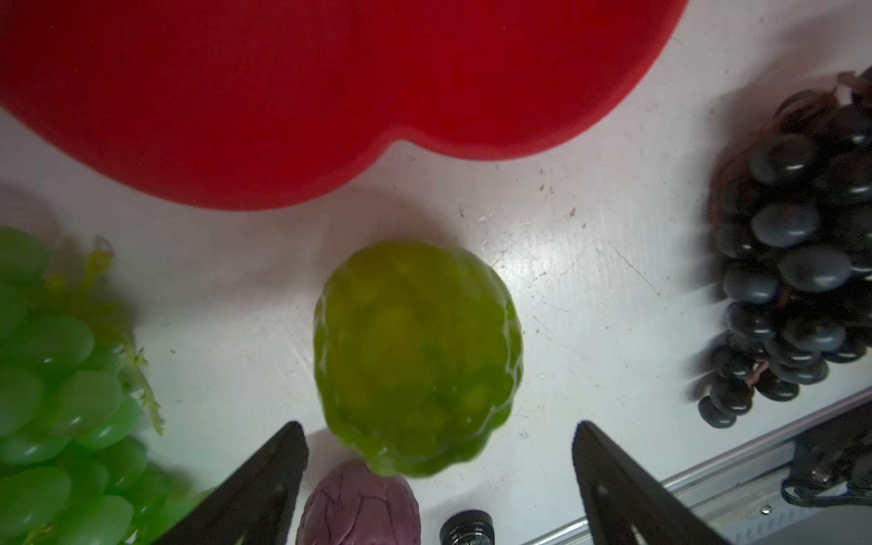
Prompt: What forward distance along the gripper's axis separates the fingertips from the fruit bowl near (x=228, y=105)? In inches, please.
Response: 1.1 in

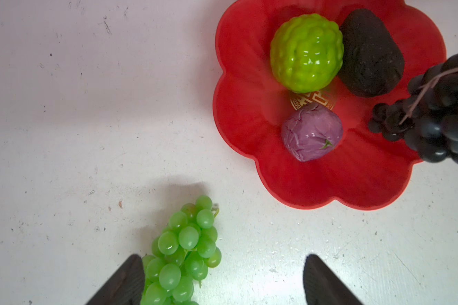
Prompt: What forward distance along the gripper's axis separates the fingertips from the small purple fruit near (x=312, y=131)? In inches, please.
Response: 5.7 in

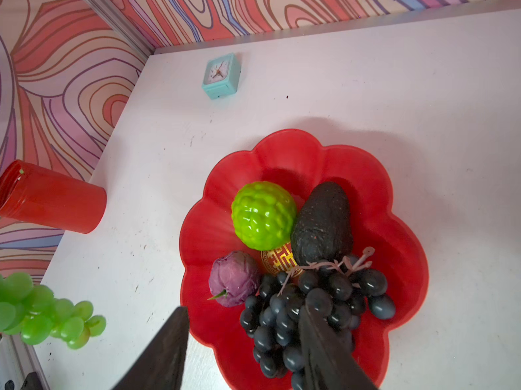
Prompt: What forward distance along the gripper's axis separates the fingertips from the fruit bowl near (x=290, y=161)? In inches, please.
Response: 8.1 in

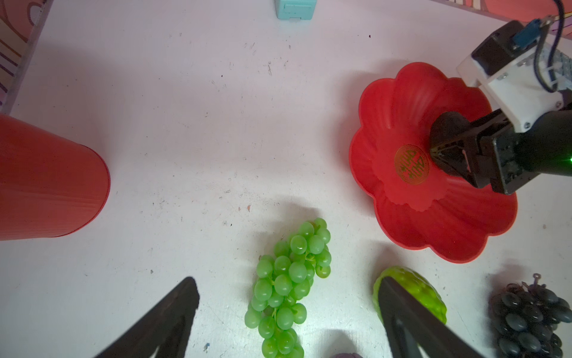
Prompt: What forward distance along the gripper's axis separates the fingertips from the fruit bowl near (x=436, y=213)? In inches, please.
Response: 7.2 in

